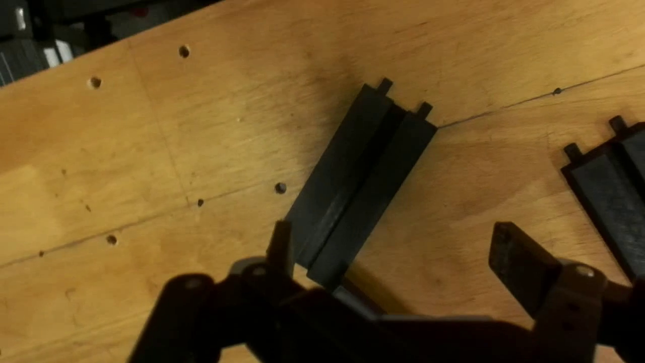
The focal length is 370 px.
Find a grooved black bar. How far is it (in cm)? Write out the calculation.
Location: (413, 135)
Endpoints: (356, 192), (385, 210)
Size in pixels = √((385 - 356)² + (210 - 192)²) = 34 px
Real size ≈ 2.6 cm
Distance = focal length × real size / size in pixels = 370 × 2.6 / 34 = 28.3 cm
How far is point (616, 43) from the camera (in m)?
0.263
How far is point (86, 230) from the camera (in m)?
0.325
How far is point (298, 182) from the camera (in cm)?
30.2
